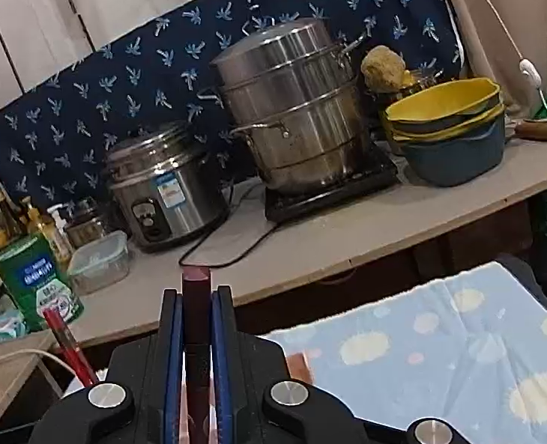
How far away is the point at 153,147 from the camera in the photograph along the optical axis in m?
1.002

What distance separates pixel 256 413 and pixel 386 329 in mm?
529

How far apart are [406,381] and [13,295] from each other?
74.7 centimetres

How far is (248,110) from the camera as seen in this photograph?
893mm

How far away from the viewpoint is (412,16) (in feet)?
3.450

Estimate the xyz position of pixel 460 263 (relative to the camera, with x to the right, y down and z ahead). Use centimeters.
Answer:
(36.9, 8.5, 85.9)

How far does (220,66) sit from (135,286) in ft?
1.612

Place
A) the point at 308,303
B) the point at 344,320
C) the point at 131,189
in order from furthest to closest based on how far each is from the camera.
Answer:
the point at 131,189, the point at 308,303, the point at 344,320

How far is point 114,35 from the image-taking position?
1.248 meters

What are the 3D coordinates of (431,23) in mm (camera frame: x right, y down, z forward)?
(411, -481, 1042)

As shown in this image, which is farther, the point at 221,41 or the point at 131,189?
the point at 221,41

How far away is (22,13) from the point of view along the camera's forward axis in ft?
3.954

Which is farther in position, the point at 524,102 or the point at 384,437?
the point at 524,102

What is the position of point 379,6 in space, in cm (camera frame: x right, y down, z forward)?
(29.2, -54.8, 109.4)

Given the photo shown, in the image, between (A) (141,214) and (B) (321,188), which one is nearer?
(B) (321,188)

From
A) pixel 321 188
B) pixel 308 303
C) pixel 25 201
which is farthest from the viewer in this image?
pixel 25 201

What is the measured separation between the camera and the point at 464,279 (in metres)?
0.602

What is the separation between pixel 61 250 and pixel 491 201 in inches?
41.16

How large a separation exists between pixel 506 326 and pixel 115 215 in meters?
1.039

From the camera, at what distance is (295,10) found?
3.703 feet

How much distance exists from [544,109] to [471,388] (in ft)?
3.046

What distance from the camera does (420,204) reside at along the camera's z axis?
31.80 inches

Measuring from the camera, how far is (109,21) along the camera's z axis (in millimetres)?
1231
